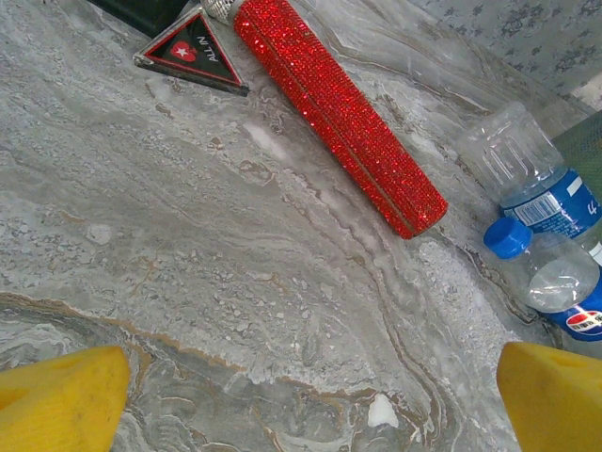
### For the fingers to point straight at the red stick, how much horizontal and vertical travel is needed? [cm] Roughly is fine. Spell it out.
right by two centimetres, up by four centimetres

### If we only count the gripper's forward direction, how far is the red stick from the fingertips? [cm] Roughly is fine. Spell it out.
eighteen centimetres

